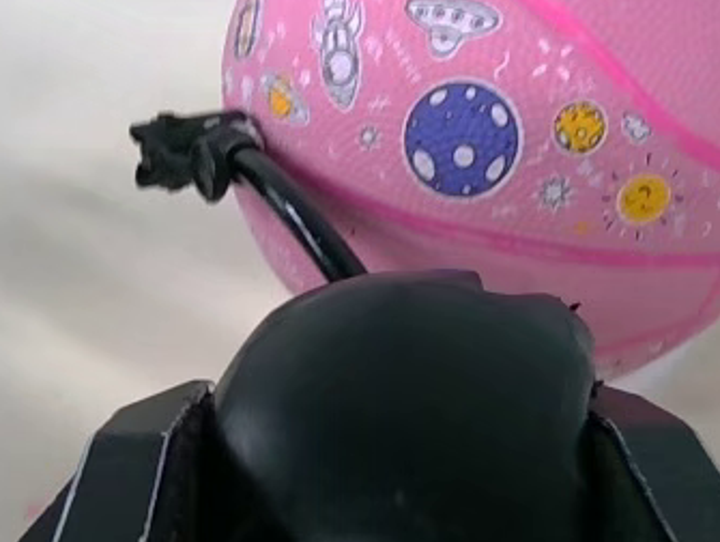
Q: In this image, is point (635, 24) over 32 cm away from the camera?
A: No
Q: If you measured from the camera, would point (602, 181) or point (334, 360) be closer?
A: point (334, 360)
Q: Between point (24, 388) and point (495, 517), which is nearer the lens?
A: point (495, 517)
Q: Tell me the distance between the camera and point (155, 467). Use cm. No need to be exact. Leave out the unit.
A: 7
